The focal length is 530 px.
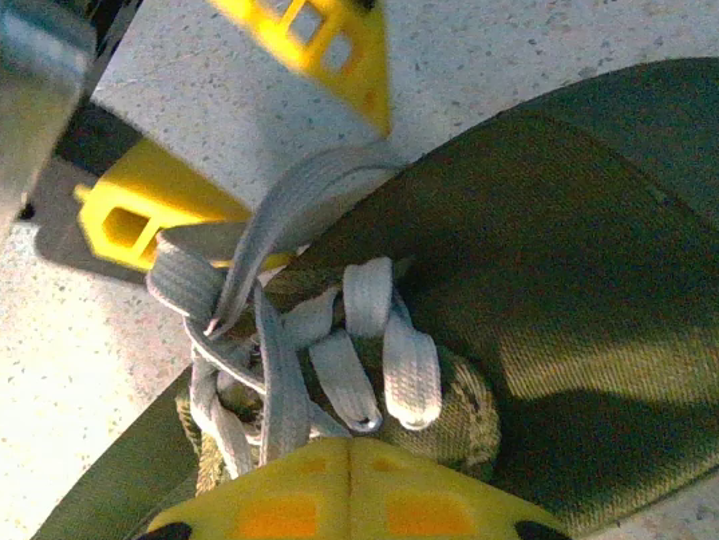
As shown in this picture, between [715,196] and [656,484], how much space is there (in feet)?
0.19

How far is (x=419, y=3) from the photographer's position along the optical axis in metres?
0.20

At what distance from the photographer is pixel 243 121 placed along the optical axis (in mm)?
227

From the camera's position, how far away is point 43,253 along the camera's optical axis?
12.5cm

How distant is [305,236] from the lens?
0.490ft

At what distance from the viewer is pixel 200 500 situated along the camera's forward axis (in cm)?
6.8

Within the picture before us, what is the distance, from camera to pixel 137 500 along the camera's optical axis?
0.480ft

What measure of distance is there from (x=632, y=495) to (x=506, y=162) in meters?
0.08

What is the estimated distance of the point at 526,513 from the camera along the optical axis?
0.213 ft

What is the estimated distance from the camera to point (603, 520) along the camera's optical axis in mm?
107

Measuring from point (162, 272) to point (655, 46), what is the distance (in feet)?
0.50

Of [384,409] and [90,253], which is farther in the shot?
[90,253]

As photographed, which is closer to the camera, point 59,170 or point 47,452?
point 59,170

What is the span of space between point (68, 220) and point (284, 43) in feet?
0.22

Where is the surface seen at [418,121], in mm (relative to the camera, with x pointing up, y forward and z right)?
(53, 188, 21)

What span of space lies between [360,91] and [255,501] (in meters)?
0.11

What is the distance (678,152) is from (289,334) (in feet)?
0.30

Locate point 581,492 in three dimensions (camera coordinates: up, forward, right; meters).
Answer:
(-0.045, 0.106, 0.045)

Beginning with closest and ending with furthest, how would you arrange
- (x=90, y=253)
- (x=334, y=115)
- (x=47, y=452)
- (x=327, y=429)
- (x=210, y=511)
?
1. (x=210, y=511)
2. (x=327, y=429)
3. (x=90, y=253)
4. (x=334, y=115)
5. (x=47, y=452)

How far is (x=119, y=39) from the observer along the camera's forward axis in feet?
0.49

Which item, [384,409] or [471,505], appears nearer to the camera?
[471,505]

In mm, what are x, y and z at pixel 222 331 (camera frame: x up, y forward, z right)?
(-13, 107, -28)

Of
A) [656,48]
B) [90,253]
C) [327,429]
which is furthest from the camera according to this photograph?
[656,48]
